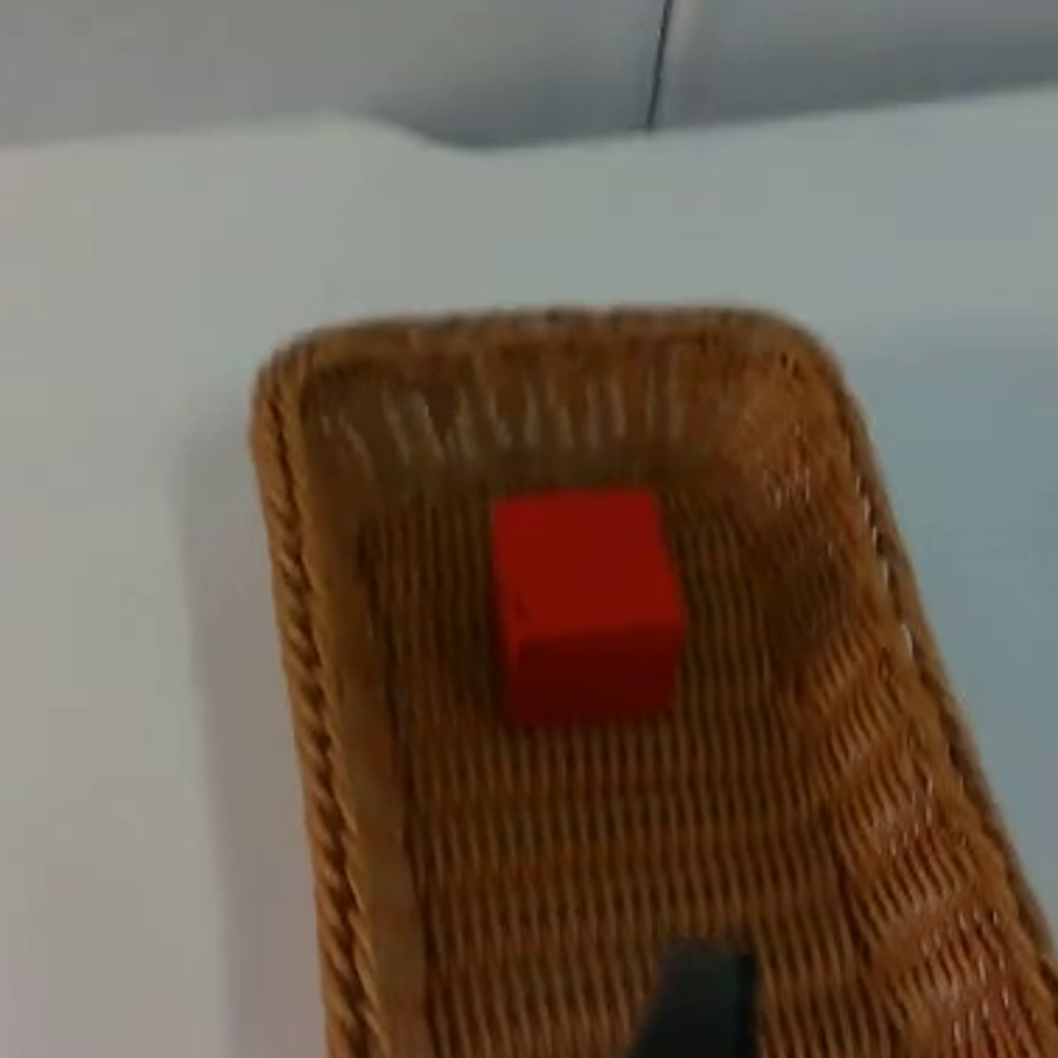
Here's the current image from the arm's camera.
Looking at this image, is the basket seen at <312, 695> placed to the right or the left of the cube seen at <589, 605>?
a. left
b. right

a. left

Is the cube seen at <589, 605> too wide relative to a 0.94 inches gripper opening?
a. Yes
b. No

a. Yes

